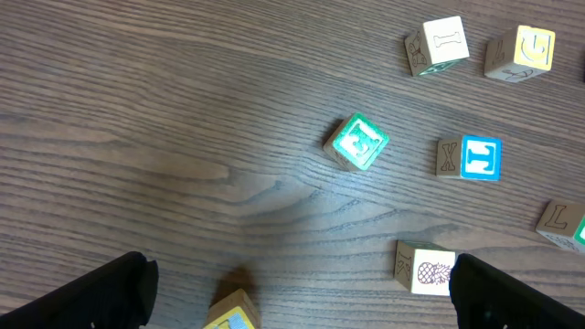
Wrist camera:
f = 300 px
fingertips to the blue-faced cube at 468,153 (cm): 17
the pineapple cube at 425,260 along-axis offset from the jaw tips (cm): 8
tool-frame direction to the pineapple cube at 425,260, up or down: down
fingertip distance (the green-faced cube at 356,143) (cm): 12
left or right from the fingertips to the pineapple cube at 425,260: right
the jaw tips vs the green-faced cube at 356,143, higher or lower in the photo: lower
